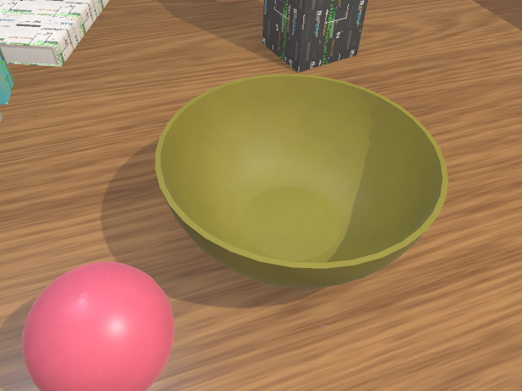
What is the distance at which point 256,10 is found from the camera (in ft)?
1.765

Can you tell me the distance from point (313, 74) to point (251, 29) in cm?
11.2

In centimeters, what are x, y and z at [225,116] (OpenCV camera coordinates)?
(-2.5, -5.5, 30.7)

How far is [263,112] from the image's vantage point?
0.319 m

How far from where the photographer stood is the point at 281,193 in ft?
1.037

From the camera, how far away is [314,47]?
0.428 metres

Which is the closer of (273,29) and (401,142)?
(401,142)

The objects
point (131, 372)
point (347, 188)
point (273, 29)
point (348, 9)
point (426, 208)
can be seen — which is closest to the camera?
point (131, 372)

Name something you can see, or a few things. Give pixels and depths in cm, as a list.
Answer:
- bowl [300, 178]: 32.5 cm

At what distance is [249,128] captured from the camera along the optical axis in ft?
1.047

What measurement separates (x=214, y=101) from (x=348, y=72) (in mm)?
198

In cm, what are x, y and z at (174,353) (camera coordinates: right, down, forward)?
(-4.6, 8.5, 23.6)

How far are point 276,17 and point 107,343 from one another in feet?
1.179

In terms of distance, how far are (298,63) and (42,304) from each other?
32.7 cm

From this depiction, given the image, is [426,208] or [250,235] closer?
[426,208]

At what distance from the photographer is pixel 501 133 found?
1.249 feet

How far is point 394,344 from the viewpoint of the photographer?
0.798 feet

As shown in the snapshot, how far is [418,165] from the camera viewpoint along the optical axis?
272 millimetres
